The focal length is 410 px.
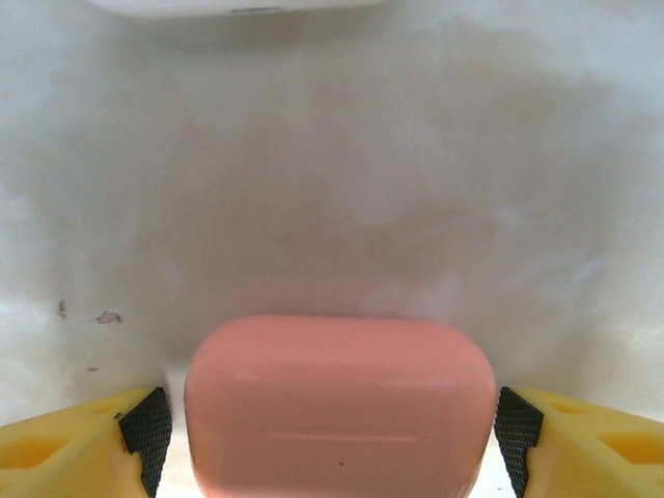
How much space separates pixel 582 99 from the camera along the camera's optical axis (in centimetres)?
7.4

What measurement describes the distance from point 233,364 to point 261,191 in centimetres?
3.2

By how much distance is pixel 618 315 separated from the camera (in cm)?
8.9

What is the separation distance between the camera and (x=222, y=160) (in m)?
0.08

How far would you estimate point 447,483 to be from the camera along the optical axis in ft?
0.26

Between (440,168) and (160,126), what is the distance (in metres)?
0.05

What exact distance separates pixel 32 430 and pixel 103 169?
0.05 m

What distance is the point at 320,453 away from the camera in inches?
2.94

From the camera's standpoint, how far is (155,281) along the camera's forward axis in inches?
3.28

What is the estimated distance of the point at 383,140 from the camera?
75 mm

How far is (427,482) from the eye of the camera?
77 mm

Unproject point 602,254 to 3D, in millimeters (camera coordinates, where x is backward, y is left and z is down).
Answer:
(-84, -56, 0)

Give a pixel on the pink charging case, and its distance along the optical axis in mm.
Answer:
[337, 394], 72 mm

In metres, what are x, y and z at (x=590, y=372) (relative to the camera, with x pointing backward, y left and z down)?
(-0.094, -0.060, 0.028)

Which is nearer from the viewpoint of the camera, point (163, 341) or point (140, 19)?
point (140, 19)
